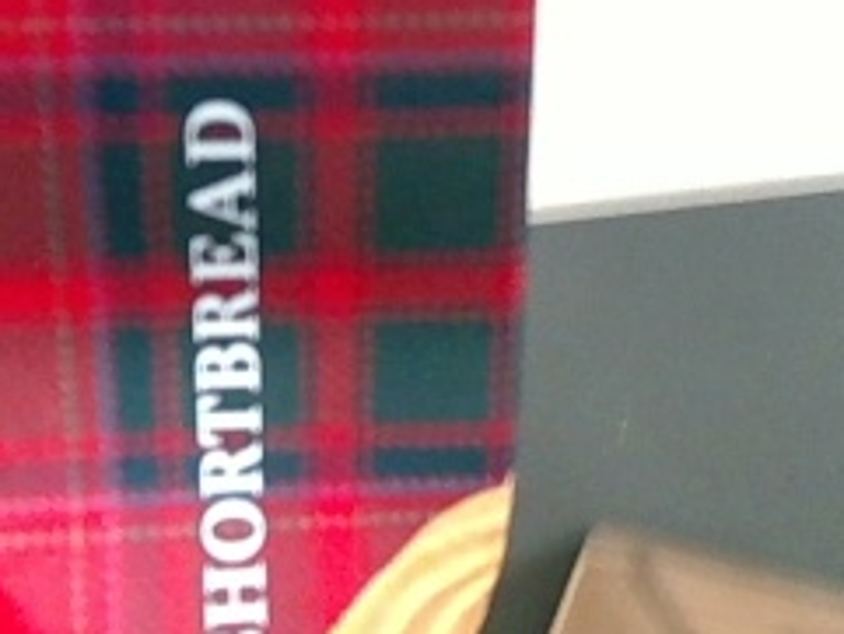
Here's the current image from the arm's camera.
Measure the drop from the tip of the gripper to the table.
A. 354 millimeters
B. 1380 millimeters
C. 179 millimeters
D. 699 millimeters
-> A
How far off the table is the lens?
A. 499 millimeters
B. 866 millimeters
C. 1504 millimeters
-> A
